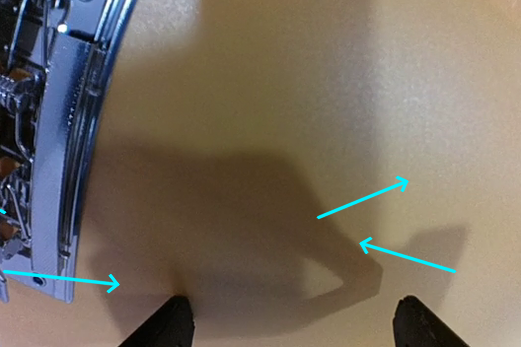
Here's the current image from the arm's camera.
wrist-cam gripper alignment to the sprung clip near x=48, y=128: Left 5.5 cm and up 6.4 cm.
